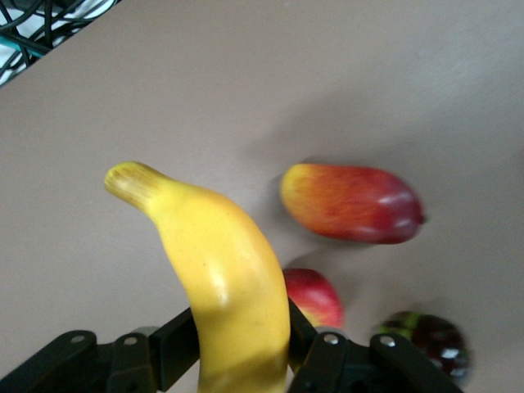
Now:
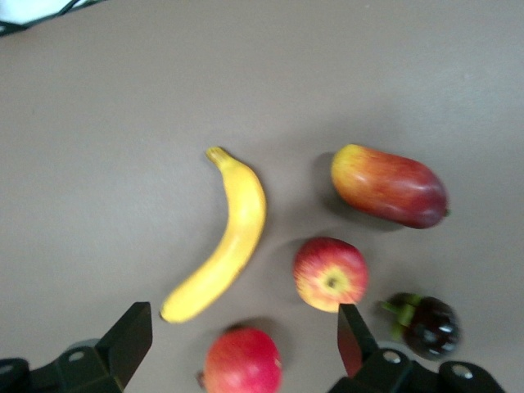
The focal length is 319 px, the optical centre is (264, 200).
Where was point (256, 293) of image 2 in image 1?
hidden
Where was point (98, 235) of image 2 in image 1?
[72, 304]
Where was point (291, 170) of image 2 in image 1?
[245, 202]
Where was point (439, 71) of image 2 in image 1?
[387, 54]
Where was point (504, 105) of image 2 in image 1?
[476, 73]
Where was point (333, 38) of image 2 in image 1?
[258, 48]
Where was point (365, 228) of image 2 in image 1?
[341, 248]
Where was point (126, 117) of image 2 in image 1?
[69, 183]
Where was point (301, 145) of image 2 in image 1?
[250, 173]
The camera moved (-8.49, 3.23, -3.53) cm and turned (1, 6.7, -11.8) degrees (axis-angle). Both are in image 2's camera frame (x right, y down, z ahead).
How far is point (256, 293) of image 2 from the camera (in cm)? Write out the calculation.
In image 1: hidden, so can't triangulate
Estimated depth ≈ 35.8 cm
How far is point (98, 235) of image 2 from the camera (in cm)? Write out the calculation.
In image 1: (72, 304)
Lens distortion: small
With the camera's turn undone = (72, 304) rotated by (-1, -6.7, 11.8) degrees = (-4, 270)
Parallax in x = -4 − 98 = -102 px
Pixels from centre = -4 − 264 = -268 px
Depth = (focal length × move right − pixels from centre × move ahead) / parallax = (319 × (-8.49) − (-268) × (-3.53)) / (-102) = (-2708.31 − 946.04) / (-102) = -3654.35 / (-102) = 35.8 cm
